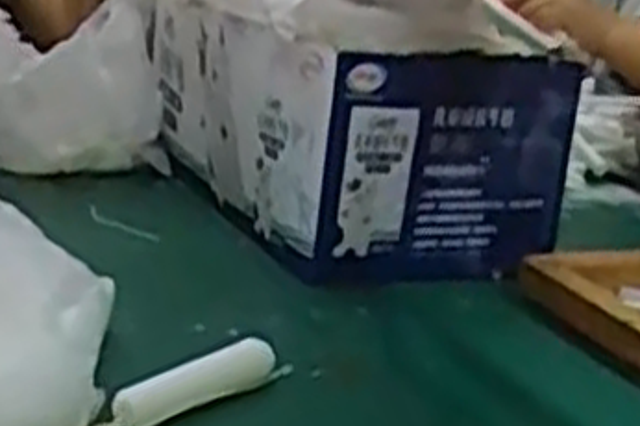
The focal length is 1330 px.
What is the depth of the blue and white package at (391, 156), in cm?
85.1
